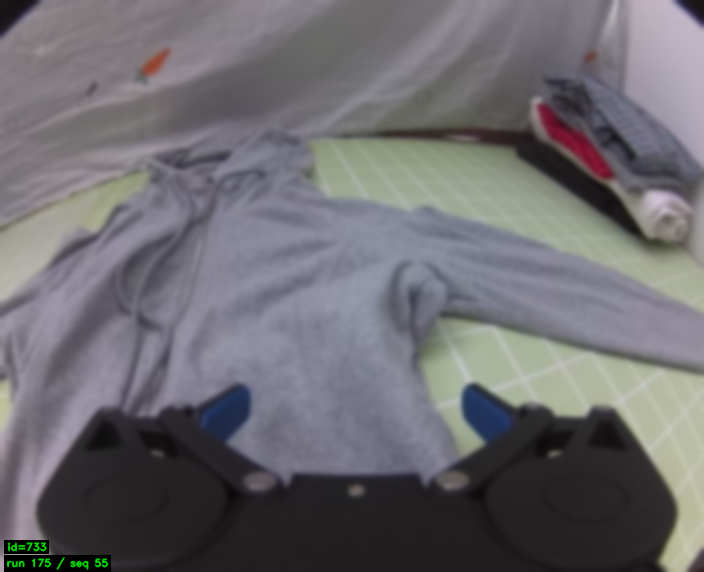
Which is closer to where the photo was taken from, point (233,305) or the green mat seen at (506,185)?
Point (233,305)
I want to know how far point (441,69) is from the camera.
Approx. 42.9 cm
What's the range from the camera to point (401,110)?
Approx. 48.2 cm
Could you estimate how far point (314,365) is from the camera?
Approx. 17.0 cm
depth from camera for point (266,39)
Approx. 35.6 cm
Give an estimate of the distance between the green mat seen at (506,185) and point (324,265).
Approx. 33.2 cm
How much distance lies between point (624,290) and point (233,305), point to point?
Approx. 36.9 cm
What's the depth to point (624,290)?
Approx. 26.2 cm
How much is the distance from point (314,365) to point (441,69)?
Approx. 52.1 cm
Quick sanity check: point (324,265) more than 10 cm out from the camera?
Yes
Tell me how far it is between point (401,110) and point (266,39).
Approx. 25.4 cm
